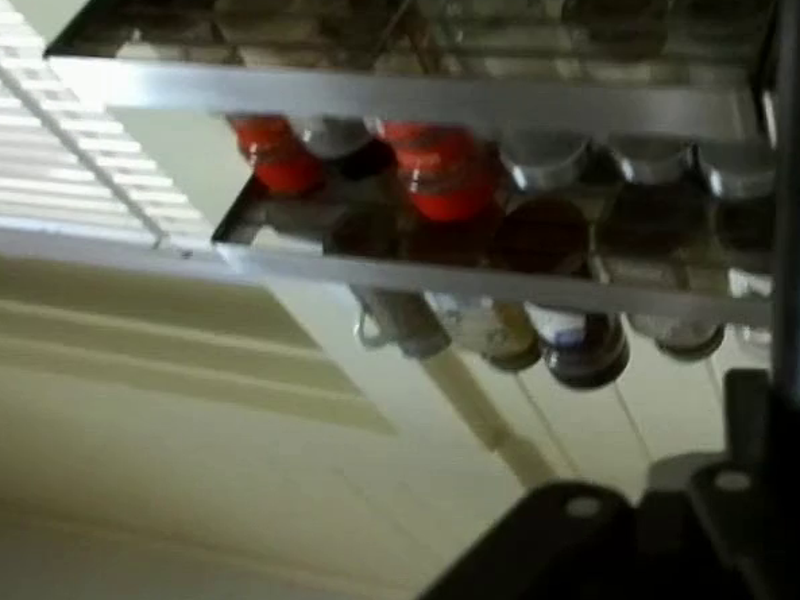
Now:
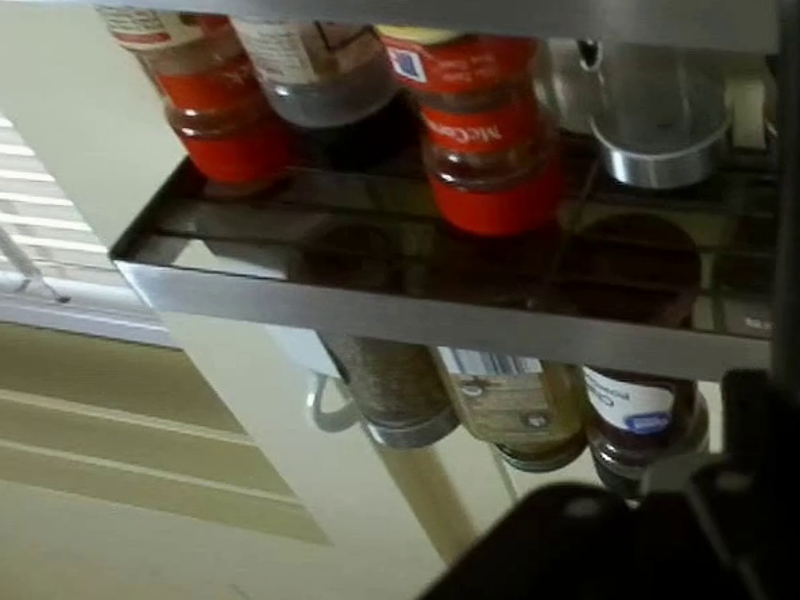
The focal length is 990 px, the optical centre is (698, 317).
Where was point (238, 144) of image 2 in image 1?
[284, 166]
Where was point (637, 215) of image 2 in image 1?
[547, 199]
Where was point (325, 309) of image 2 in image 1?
[352, 269]
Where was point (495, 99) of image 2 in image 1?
[436, 138]
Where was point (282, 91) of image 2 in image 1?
[307, 134]
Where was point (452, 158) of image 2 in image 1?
[415, 173]
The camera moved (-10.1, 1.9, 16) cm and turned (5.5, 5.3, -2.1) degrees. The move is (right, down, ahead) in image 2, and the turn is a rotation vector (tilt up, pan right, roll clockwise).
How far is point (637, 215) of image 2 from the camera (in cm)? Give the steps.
Match in image 1: (547, 199)
Lens distortion: small
Corrected for the turn = (547, 199) rotated by (-5.5, -5.3, 2.1) degrees = (456, 286)
Parallax in x = 456 - 637 = -181 px
Pixels from centre = 456 - 698 = -242 px
Depth = (focal length * move right - pixels from centre * move ahead) / parallax = (990 * (-10.1) - (-242) * 16) / (-181) = (-9999 - (-3872)) / (-181) = -6127 / (-181) = 33.9 cm
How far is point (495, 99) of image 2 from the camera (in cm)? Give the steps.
Match in image 1: (436, 138)
Lens distortion: small
Corrected for the turn = (436, 138) rotated by (-5.5, -5.3, 2.1) degrees = (345, 220)
Parallax in x = 345 - 495 = -150 px
Pixels from centre = 345 - 698 = -353 px
Depth = (focal length * move right - pixels from centre * move ahead) / parallax = (990 * (-10.1) - (-353) * 16) / (-150) = (-9999 - (-5648)) / (-150) = -4351 / (-150) = 29.0 cm
